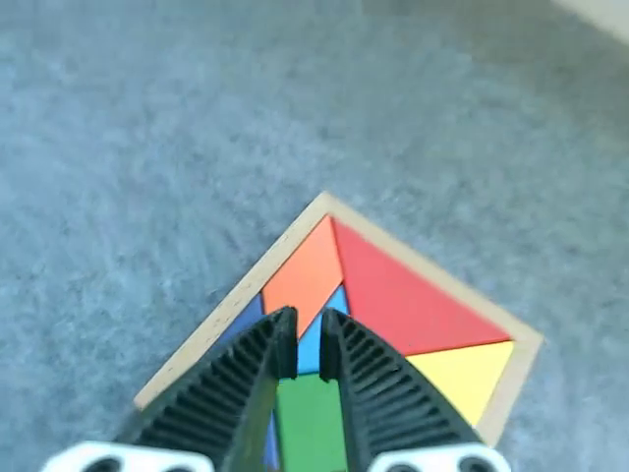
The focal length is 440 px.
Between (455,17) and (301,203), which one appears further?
(455,17)

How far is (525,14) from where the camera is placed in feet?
1.055

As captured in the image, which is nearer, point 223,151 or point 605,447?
point 605,447

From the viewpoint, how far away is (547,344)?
0.201 m

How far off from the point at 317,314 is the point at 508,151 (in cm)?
15.1

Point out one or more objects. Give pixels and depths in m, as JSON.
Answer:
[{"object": "orange triangle", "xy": [310, 268], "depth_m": 0.196}, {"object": "red triangle", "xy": [403, 294], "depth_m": 0.195}, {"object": "yellow triangle", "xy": [467, 379], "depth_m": 0.182}]

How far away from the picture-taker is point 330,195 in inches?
8.79

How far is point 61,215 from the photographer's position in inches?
7.80

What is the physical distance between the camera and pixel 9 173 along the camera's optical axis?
20.4 cm

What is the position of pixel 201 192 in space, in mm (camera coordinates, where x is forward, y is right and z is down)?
(214, -60, -21)

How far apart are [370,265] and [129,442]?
0.451 ft

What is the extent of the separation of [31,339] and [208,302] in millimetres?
67

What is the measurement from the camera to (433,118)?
0.849 ft

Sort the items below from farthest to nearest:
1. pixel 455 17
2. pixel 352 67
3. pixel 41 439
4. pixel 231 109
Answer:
pixel 455 17 → pixel 352 67 → pixel 231 109 → pixel 41 439

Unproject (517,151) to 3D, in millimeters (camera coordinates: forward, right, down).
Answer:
(255, 110, -48)

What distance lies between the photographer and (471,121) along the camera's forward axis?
0.858 ft

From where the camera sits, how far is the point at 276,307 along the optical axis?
0.188m

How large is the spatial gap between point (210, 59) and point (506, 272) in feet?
0.651
